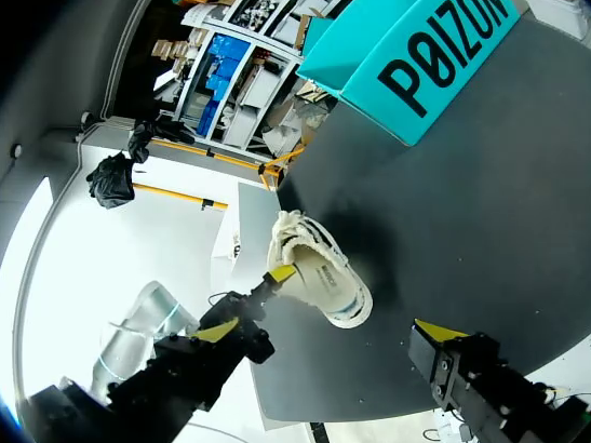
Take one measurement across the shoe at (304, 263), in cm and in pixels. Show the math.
True span ≈ 19.8 cm
Edge pixels: (276, 222), (349, 328)
Span in pixels = sqrt((349 - 276)^2 + (328 - 222)^2) = 129 px
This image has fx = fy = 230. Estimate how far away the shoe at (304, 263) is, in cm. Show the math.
Depth = focal length * true span / span in pixels = 230 * 19.8 / 129 = 35.3 cm
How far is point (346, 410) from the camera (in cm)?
33.2
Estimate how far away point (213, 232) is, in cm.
172.9
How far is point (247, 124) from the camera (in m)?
2.00
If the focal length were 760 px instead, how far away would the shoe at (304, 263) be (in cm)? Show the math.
Depth = focal length * true span / span in pixels = 760 * 19.8 / 129 = 116.7 cm
